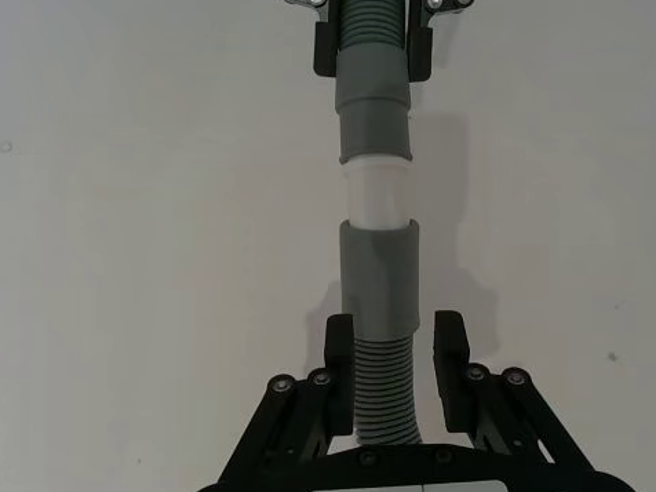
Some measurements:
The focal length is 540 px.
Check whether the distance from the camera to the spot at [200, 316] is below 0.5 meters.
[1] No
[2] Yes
[2] Yes
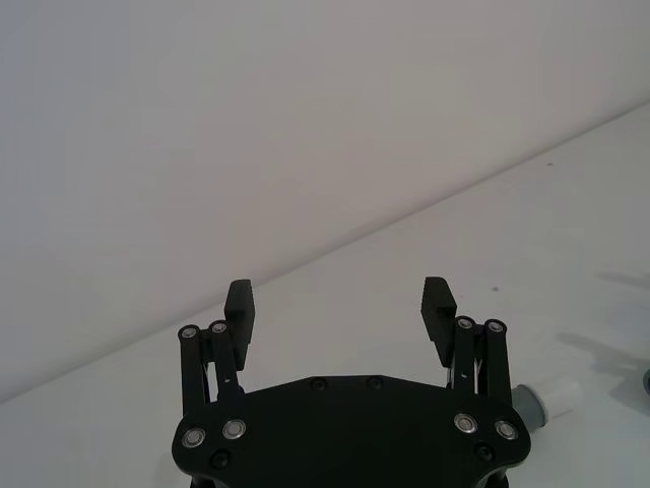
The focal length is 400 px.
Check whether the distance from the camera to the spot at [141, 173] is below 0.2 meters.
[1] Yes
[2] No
[2] No
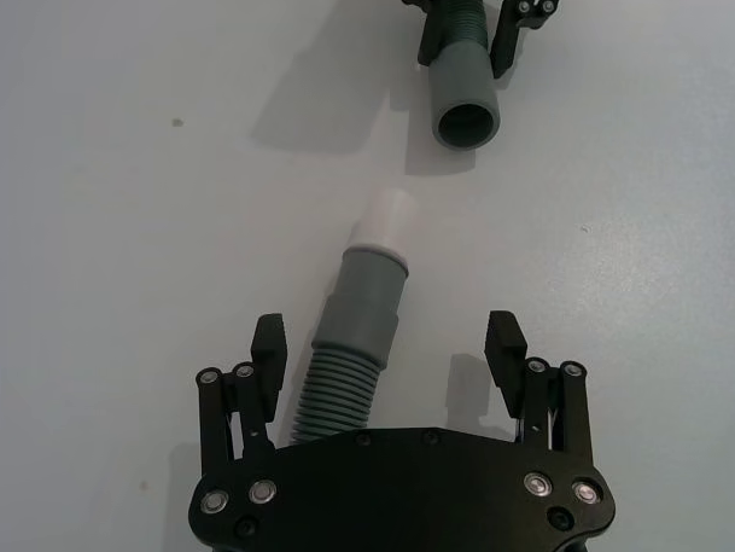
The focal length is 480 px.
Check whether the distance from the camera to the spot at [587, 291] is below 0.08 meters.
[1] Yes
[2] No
[2] No
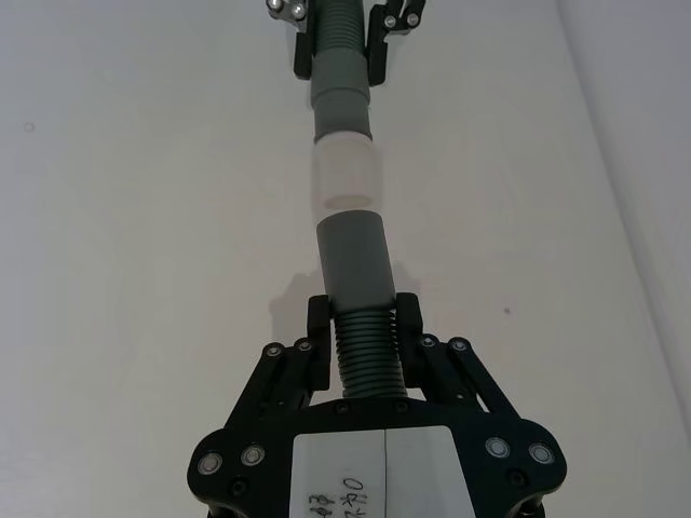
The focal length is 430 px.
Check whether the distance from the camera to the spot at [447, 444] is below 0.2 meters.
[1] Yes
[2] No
[1] Yes
